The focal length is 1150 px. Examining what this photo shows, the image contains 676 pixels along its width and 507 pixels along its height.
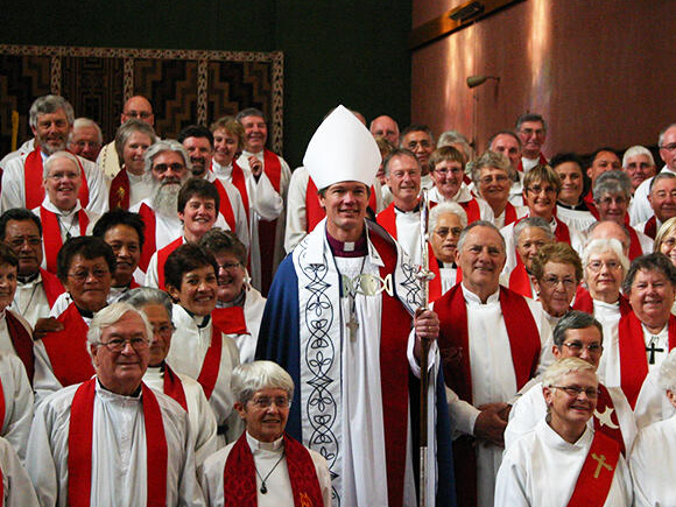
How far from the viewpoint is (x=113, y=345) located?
4173 millimetres

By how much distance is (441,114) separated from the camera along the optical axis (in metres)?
13.7

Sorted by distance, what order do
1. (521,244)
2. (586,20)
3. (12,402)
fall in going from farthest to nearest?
(586,20) → (521,244) → (12,402)

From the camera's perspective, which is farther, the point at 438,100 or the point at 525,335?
the point at 438,100

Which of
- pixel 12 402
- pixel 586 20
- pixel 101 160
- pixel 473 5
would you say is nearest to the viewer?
pixel 12 402

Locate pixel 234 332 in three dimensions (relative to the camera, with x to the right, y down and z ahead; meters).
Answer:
(-0.47, 0.36, 5.25)

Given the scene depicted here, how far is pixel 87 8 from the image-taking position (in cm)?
1350

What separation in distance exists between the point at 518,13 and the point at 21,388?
8487 millimetres

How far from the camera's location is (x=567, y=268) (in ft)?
17.4

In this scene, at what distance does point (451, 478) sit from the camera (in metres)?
4.72

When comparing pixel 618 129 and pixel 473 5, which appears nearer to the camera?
pixel 618 129

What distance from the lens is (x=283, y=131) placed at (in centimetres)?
1406

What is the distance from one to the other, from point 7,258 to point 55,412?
91 centimetres

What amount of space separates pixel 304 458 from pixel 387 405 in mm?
514

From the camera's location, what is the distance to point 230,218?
7.10 metres

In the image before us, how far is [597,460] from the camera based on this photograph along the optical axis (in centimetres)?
442

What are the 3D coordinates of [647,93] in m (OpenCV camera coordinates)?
(2.57, -1.33, 9.57)

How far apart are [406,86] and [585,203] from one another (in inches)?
294

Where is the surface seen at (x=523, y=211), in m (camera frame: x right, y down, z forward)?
(1.18, -0.27, 7.33)

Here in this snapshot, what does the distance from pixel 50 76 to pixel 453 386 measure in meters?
9.42

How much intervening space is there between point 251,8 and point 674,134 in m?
7.43

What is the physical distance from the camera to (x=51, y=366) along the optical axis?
4772 millimetres
